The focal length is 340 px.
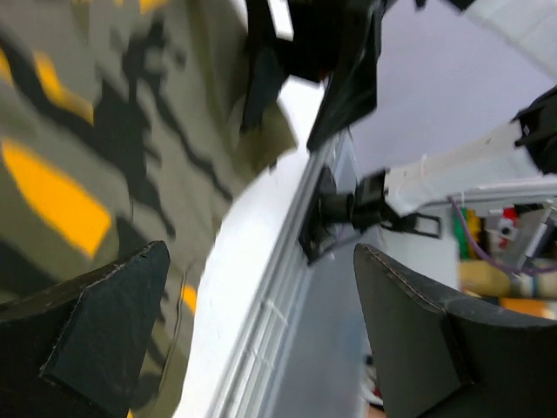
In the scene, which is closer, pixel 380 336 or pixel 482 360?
pixel 482 360

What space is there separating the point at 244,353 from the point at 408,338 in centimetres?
36.8

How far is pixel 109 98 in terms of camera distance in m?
0.239

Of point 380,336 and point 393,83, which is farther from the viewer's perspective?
point 393,83

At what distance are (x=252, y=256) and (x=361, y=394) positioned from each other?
0.606 meters

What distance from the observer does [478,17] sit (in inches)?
12.14

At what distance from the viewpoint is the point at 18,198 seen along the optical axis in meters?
0.184

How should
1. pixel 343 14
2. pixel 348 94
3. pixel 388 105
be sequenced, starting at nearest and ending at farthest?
pixel 343 14, pixel 348 94, pixel 388 105

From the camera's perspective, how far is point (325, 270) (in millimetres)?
674

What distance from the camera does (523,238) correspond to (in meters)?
0.804

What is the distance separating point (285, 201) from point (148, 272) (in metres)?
0.418

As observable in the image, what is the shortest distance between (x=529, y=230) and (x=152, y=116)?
88.8 centimetres

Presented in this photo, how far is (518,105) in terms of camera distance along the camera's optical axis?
678 millimetres

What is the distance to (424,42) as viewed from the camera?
0.650 m

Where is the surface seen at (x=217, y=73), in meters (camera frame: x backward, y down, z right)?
(-0.341, -0.139, -0.055)

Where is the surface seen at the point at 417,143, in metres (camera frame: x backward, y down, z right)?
(-0.814, -0.165, 0.348)

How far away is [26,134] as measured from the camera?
7.50 inches
